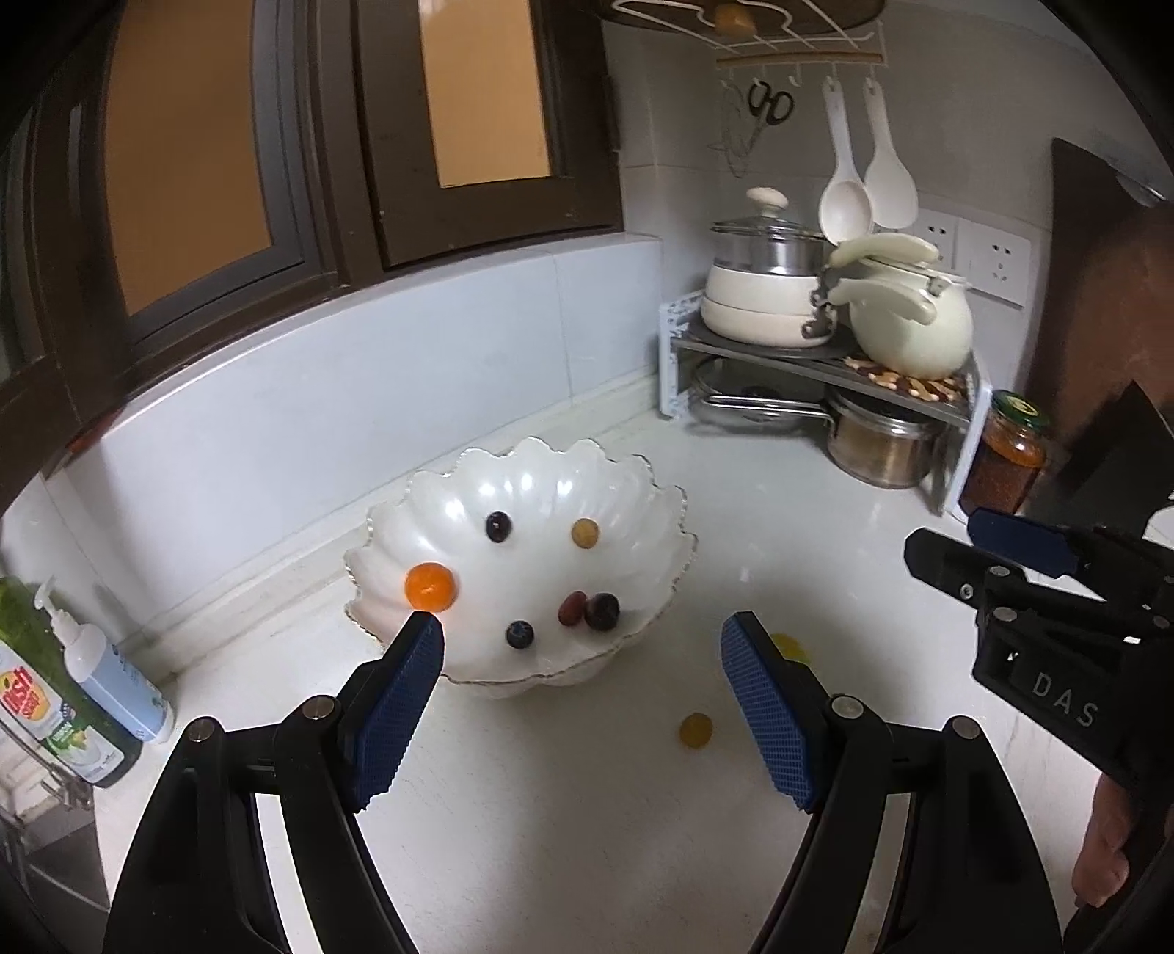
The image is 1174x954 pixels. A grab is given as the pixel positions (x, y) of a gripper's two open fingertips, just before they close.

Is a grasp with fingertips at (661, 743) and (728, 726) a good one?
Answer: Yes

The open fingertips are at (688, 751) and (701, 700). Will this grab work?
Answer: No

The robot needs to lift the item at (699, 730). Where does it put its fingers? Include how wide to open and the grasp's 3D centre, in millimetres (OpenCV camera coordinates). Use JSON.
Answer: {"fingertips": [[665, 728], [724, 740]], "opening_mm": 42, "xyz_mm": [75, 158, 264]}

